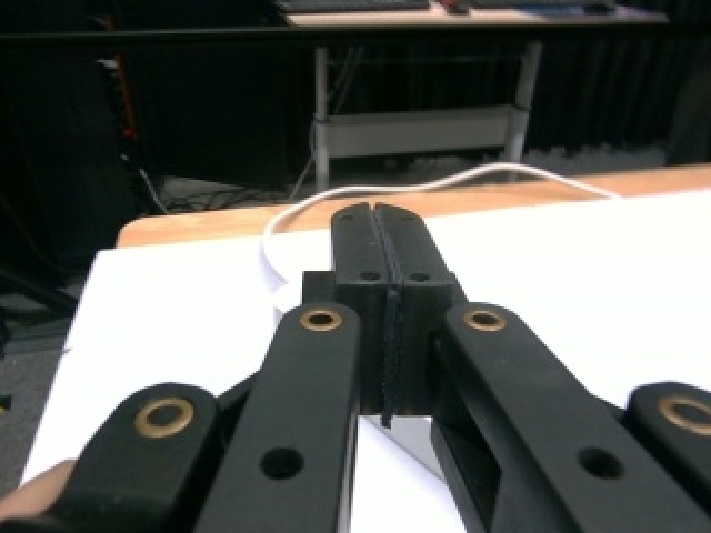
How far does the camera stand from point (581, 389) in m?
0.063

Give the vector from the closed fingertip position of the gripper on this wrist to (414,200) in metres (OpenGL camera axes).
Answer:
(0.058, 0.078, -0.419)

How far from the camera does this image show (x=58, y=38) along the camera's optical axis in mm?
933

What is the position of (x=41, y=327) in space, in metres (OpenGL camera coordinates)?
(-0.907, -0.176, -1.343)

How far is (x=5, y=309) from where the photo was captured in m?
1.293

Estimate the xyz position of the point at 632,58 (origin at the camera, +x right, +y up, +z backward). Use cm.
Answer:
(135.5, 102.0, -239.6)

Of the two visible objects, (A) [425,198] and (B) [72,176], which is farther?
(B) [72,176]

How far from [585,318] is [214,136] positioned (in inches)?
72.43

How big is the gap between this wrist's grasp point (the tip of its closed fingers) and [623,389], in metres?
0.232

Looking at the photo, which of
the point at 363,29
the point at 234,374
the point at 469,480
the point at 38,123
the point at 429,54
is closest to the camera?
the point at 469,480

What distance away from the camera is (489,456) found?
0.075 metres

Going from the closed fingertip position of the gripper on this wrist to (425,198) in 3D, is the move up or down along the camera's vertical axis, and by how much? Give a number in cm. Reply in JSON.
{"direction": "up", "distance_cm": 8.2}

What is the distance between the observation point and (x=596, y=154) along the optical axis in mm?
2632

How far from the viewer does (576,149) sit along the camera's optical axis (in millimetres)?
2588

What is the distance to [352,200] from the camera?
1.754 feet

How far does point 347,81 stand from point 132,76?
0.861m

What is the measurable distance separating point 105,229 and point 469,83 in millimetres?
1602

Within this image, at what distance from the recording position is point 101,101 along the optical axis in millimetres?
1260

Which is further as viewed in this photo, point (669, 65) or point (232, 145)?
point (669, 65)

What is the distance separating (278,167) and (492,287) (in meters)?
1.680

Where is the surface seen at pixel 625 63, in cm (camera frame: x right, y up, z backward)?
(132.4, 100.0, -239.9)

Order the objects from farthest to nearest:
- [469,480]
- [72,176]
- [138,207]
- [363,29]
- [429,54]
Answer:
1. [429,54]
2. [138,207]
3. [72,176]
4. [363,29]
5. [469,480]

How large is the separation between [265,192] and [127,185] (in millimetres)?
686

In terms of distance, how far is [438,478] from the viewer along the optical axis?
229 millimetres

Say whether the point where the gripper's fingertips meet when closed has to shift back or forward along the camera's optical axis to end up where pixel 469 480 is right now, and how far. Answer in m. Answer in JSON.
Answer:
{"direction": "back", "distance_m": 0.040}

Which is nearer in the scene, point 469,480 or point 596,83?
point 469,480
